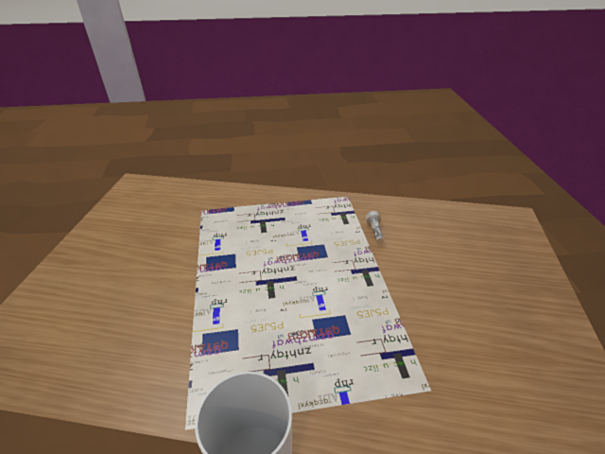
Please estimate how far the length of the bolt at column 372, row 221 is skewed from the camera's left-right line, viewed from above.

88 degrees

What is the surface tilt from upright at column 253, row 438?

90 degrees

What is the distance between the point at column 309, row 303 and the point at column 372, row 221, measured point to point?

148 mm

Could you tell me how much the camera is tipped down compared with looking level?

40 degrees

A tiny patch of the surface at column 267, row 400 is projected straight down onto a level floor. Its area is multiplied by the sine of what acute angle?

1 degree

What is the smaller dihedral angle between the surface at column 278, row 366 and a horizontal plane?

0 degrees

